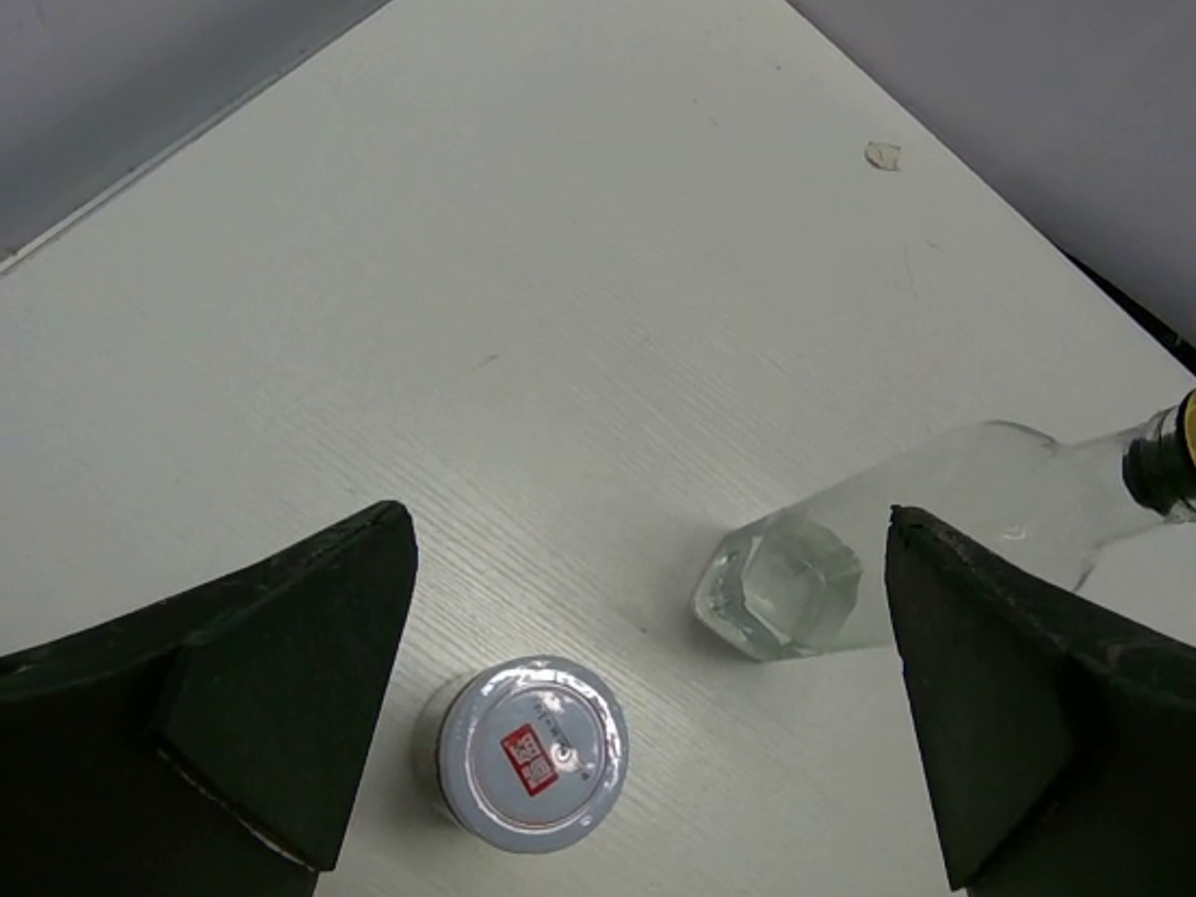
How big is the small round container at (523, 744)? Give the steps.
Actual size ≈ 6.4 cm
Edge pixels: (433, 789), (624, 725)
Size in the image = √((624 − 433)² + (789 − 725)²) = 201 px
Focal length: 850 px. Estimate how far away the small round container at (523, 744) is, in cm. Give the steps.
Depth = focal length × actual size / size in the image = 850 × 6.4 / 201 = 27.1 cm
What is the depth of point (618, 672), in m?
0.387
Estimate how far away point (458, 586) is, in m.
0.372
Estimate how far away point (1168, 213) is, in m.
0.576
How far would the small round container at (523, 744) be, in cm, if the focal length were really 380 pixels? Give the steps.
Depth = focal length × actual size / size in the image = 380 × 6.4 / 201 = 12.1 cm
